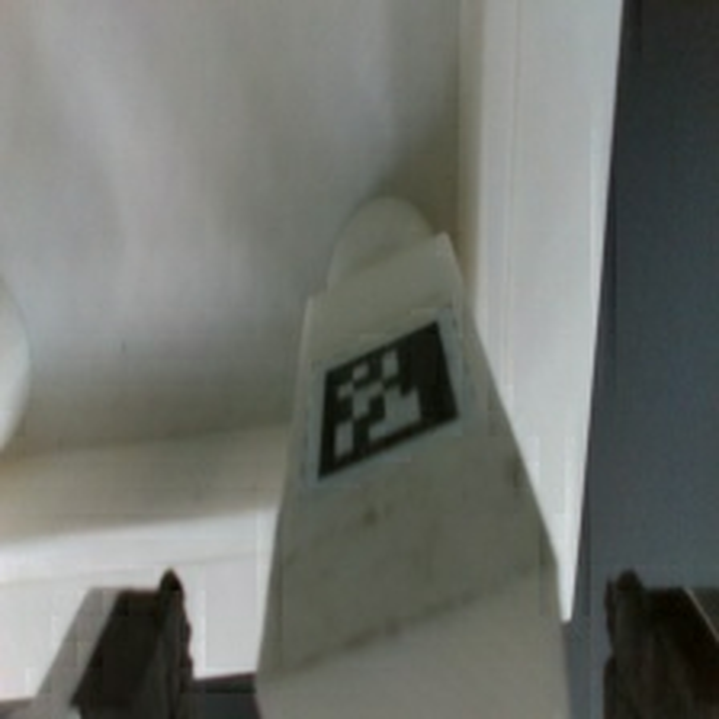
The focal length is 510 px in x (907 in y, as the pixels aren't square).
Operator: In three-dimensional space, how far apart are the point at (210, 335) and the point at (444, 216)? Give it in cm. Leave out the unit.
Robot: 6.7
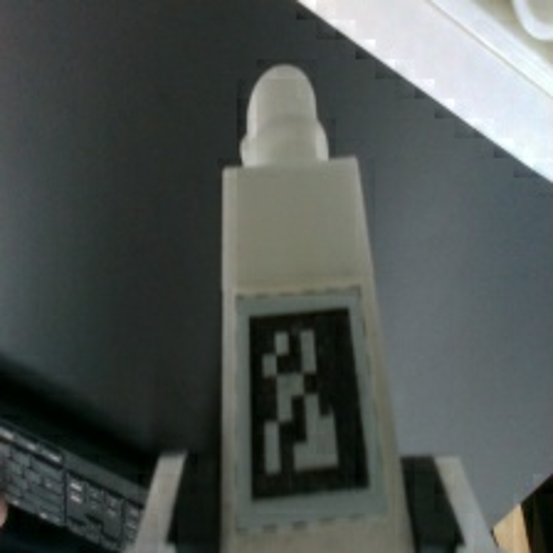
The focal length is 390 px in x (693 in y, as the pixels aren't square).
Operator: In three-dimensional space, how far apart are the point at (532, 122) and the point at (107, 376)? Give it in cm. Leave out the unit.
Robot: 32.7
